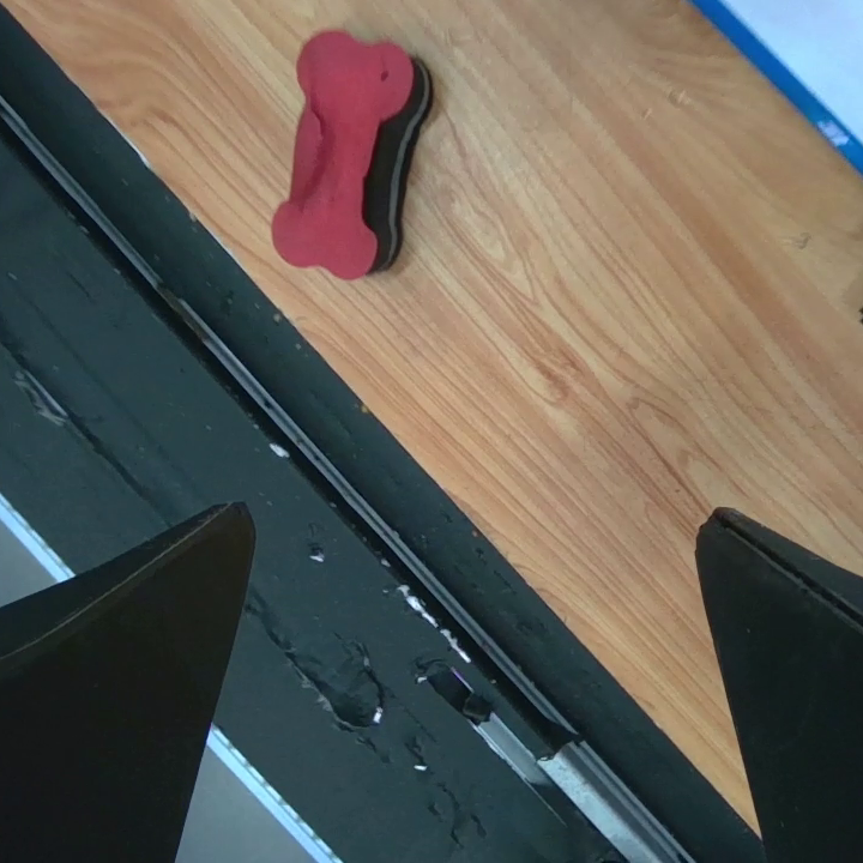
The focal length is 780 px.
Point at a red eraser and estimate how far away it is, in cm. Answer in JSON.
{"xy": [367, 88], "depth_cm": 23.3}
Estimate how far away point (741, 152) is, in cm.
22.9
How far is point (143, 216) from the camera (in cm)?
28.7
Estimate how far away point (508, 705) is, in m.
0.301
